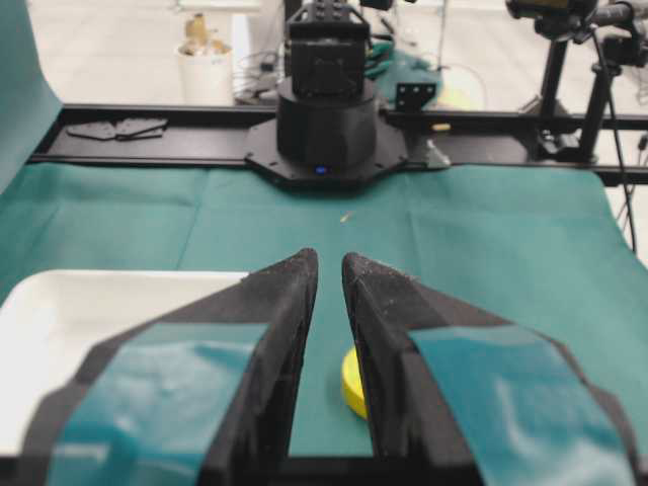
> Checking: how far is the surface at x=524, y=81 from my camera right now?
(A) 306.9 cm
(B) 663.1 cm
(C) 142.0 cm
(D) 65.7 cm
(A) 306.9 cm
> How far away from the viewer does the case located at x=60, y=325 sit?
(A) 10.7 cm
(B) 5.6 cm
(A) 10.7 cm
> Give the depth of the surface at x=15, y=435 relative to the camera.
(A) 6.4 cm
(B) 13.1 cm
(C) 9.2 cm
(C) 9.2 cm
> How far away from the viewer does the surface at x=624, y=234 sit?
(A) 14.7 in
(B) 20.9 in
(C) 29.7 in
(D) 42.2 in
(C) 29.7 in
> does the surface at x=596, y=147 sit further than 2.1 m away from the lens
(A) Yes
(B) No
(B) No
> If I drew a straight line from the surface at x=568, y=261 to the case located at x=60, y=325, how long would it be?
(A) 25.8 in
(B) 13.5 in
(A) 25.8 in
